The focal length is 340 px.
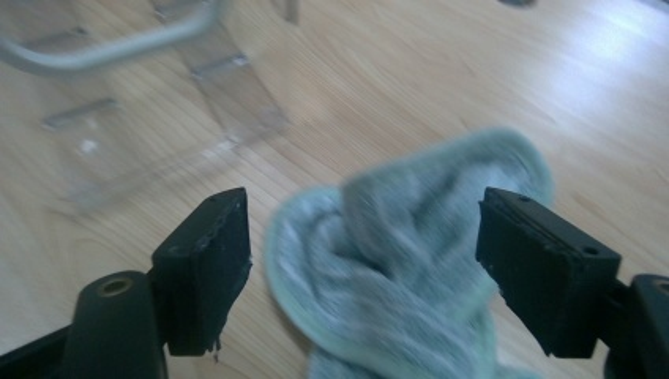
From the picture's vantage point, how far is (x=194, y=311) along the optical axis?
6.6 centimetres

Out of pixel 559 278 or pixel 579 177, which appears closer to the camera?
pixel 559 278

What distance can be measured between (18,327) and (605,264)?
241 millimetres

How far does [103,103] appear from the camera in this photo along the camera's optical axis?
0.783 ft

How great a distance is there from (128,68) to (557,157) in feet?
1.06

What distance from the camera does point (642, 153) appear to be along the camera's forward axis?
0.25 metres

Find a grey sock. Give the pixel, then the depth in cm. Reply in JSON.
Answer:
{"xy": [403, 267], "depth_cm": 17.2}

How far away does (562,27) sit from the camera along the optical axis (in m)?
0.32

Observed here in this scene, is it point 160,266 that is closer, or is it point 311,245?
point 160,266

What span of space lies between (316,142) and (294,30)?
116 mm

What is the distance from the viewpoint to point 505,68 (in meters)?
0.29

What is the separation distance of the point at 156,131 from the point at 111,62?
79 millimetres

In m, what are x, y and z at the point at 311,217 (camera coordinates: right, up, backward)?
(-0.013, -0.016, -0.196)

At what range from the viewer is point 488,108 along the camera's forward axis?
10.40 inches

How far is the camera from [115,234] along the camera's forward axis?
19.7 centimetres

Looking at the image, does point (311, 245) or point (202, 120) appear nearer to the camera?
point (311, 245)

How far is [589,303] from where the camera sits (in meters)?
0.07

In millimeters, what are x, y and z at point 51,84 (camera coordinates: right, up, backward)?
(-202, 75, -243)
